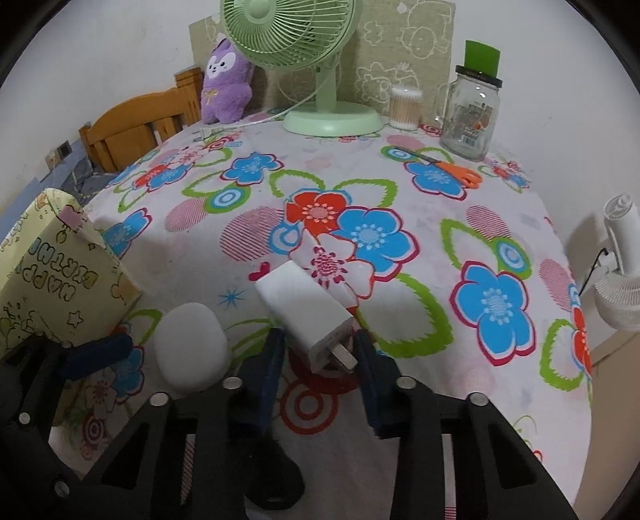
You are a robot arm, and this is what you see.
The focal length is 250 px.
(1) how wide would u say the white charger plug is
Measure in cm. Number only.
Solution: 2.6
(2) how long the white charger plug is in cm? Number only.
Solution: 6.2
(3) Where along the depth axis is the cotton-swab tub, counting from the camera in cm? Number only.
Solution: 32.0
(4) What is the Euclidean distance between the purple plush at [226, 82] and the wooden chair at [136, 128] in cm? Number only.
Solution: 50.9
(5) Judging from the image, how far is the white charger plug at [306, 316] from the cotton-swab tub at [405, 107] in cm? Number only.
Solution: 39.1
